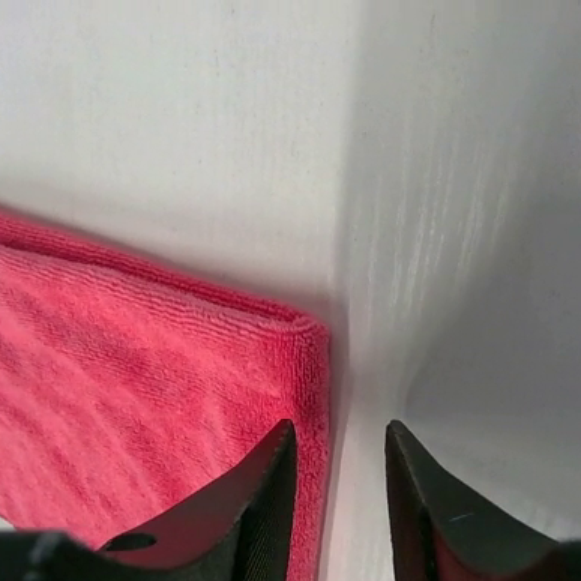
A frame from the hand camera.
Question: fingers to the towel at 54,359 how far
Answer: Close to 5.2 in.

